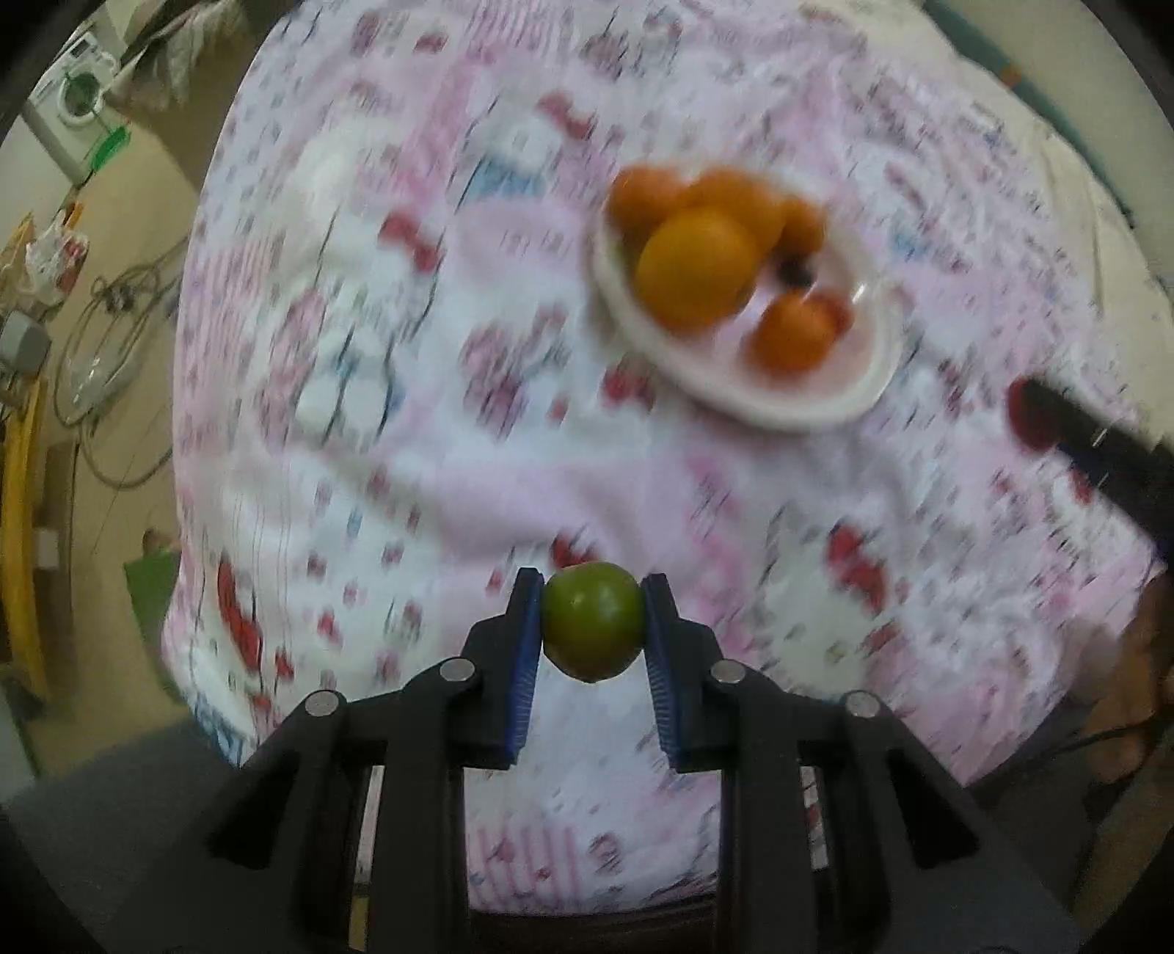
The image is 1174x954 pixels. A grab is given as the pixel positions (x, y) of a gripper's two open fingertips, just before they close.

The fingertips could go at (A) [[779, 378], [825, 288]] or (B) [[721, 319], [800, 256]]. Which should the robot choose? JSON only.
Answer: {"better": "A", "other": "misses"}

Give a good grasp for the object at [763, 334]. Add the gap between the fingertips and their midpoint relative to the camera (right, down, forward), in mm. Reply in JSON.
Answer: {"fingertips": [[770, 280], [834, 391]], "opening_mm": 75, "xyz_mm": [123, -79, 232]}

